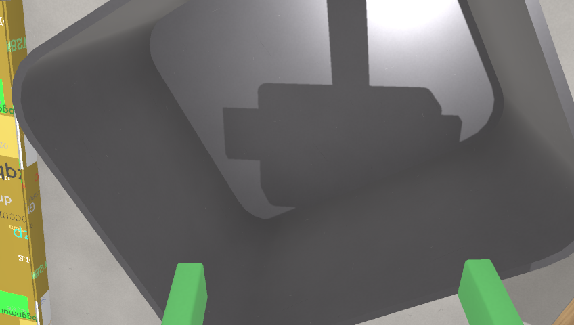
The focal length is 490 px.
- hey which is further back, the bin located at (309, 147) or the spot at pixel (118, 127)
Format: JSON
- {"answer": "bin located at (309, 147)"}
- hey which is further back, the spot at pixel (214, 159) or the spot at pixel (392, 36)
Format: JSON
- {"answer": "spot at pixel (214, 159)"}
- hey which is further back, the spot at pixel (111, 168) or the spot at pixel (15, 51)
Format: JSON
- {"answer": "spot at pixel (15, 51)"}
- What's the spatial distance between the spot at pixel (392, 36) and the bin located at (309, 147), in centimetres? Format: JSON
- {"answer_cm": 5.9}
- Estimate the distance that separates the spot at pixel (118, 127) and the spot at pixel (111, 168). In centimetres, please. Format: JSON
- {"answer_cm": 1.9}
- Depth estimate for the spot at pixel (281, 242), please. In centimetres, please. Format: JSON
- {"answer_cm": 21.4}
